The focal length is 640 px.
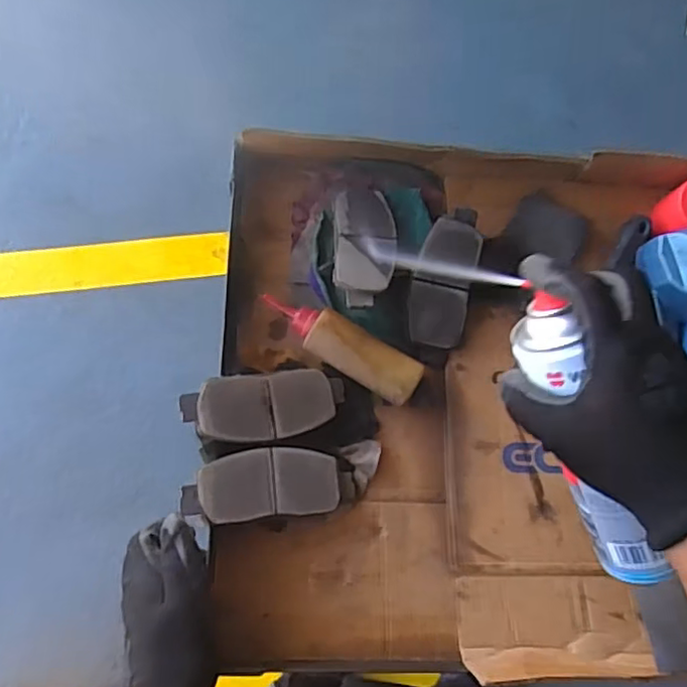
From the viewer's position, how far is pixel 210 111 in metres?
1.82

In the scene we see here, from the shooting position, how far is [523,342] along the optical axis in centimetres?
40.7

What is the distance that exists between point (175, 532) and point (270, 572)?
107 millimetres

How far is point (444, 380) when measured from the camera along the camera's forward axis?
60.3 centimetres

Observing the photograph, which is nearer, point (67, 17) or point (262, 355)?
point (262, 355)

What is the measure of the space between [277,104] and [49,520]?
1.27 meters

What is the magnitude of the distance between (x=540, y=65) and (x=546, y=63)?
19 millimetres

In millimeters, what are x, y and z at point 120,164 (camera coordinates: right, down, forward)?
(-595, -477, 1706)

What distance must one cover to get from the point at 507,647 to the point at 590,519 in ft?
0.52

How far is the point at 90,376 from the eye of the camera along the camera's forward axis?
1506mm

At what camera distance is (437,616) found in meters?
0.54

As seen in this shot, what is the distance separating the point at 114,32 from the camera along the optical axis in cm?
192.4

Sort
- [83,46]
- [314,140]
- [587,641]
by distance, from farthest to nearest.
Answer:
1. [83,46]
2. [314,140]
3. [587,641]

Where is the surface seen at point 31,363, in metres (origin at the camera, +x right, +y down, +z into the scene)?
(-0.720, 0.045, 1.478)

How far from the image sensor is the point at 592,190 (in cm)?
67.8

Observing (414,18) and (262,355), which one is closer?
(262,355)

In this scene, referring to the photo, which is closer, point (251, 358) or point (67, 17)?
point (251, 358)

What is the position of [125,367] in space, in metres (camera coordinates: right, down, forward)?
(-0.527, 0.057, 1.547)

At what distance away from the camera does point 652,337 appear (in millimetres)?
354

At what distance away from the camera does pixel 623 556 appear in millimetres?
439

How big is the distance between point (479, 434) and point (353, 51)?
1.74 metres

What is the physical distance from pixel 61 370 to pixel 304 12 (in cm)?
132.4

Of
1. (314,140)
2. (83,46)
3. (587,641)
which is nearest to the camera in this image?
(587,641)
